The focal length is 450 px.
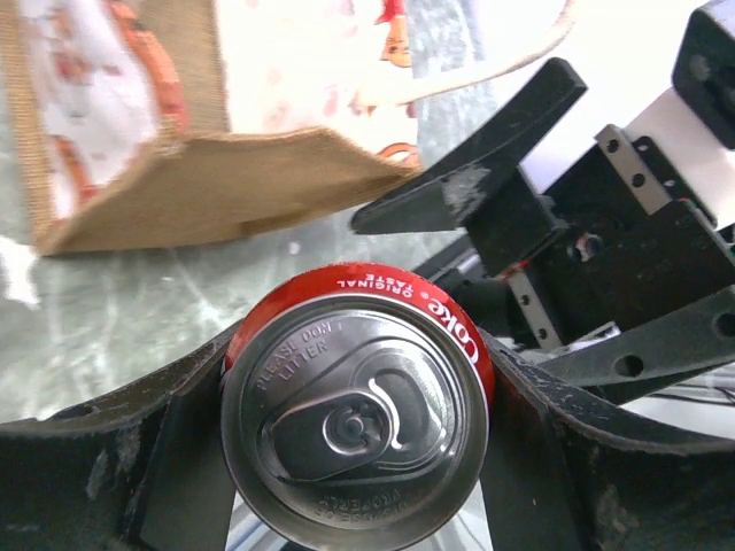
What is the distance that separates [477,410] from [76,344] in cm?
23.2

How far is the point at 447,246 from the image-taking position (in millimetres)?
507

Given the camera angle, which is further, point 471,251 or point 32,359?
point 471,251

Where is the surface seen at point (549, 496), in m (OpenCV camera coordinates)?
(0.032, 0.038, 0.077)

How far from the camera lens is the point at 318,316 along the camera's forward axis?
0.095 metres

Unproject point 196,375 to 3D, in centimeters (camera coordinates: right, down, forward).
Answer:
(-3.6, 2.1, 9.5)

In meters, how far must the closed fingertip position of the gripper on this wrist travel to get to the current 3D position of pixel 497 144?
0.114

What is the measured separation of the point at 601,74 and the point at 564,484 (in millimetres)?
655

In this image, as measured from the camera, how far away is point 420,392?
9.3 centimetres

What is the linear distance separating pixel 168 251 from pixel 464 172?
0.615ft

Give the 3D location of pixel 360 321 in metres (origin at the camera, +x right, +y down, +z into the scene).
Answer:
(-0.001, 0.009, 0.094)

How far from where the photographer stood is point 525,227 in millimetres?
228

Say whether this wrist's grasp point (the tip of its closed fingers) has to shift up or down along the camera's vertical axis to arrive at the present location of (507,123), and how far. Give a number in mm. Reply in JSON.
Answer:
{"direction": "up", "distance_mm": 90}

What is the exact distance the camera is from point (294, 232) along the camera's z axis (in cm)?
35.5

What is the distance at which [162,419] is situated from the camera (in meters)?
0.074

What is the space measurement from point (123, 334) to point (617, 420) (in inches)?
10.20

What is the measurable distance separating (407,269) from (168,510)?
38.9cm

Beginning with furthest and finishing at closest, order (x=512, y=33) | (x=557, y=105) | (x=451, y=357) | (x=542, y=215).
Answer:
(x=512, y=33) > (x=542, y=215) > (x=557, y=105) > (x=451, y=357)

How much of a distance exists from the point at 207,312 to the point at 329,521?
8.92 inches

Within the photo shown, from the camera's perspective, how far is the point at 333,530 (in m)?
0.094

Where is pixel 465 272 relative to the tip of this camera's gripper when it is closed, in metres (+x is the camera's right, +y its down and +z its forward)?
(0.109, -0.025, 0.348)

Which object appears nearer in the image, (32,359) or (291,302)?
(291,302)

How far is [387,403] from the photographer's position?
0.092 m

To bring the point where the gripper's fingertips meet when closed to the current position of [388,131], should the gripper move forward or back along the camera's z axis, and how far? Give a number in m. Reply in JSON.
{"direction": "forward", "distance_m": 0.077}

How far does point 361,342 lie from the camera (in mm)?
94

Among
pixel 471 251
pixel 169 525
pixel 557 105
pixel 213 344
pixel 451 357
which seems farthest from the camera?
pixel 471 251
